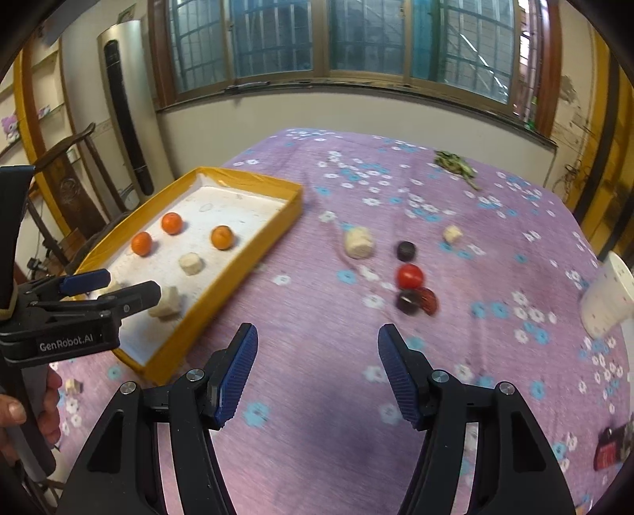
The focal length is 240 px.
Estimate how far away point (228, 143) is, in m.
1.46
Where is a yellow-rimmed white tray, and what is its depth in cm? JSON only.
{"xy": [274, 233], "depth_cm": 29.2}
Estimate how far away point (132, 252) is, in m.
0.30
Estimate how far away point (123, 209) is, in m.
0.80
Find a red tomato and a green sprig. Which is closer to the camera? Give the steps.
Red tomato: pixel (409, 276), depth ≈ 23.5 cm
Green sprig: pixel (456, 164), depth ≈ 45.5 cm
Comparison: 23.5 < 45.5
Closer: red tomato
